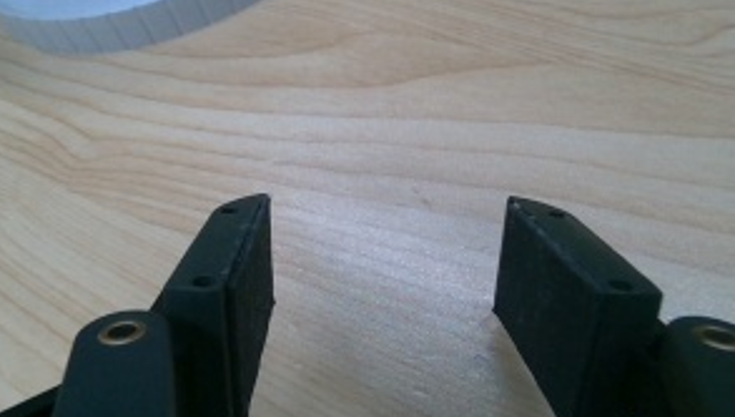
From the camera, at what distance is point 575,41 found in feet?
0.515

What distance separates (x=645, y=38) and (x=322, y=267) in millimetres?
108

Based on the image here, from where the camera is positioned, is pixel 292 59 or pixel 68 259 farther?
pixel 292 59

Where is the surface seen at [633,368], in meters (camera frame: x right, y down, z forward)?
(0.035, 0.021, 0.073)

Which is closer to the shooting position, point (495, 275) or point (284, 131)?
point (495, 275)

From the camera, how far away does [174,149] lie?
160mm

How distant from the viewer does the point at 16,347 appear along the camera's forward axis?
0.431ft

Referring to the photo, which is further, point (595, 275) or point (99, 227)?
point (99, 227)

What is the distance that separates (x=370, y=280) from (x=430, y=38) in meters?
0.081

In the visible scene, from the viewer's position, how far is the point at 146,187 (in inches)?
6.04

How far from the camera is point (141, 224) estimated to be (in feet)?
0.479

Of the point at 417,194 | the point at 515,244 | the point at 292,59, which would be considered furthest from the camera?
the point at 292,59

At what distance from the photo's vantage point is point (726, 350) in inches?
2.56

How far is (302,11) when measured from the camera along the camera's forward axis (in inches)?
7.29

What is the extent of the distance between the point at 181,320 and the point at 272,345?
0.171 feet

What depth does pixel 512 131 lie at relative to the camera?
0.469 feet

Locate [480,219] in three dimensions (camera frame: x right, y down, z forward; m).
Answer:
(0.027, 0.003, 0.130)

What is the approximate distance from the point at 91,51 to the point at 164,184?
2.99 inches

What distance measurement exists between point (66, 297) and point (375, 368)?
0.083m

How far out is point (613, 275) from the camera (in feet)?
0.242

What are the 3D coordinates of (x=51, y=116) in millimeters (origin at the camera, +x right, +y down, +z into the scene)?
(-106, -31, 178)

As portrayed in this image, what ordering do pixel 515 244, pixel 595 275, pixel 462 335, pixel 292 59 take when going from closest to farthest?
pixel 595 275
pixel 515 244
pixel 462 335
pixel 292 59

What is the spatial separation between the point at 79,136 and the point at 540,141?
0.139 metres
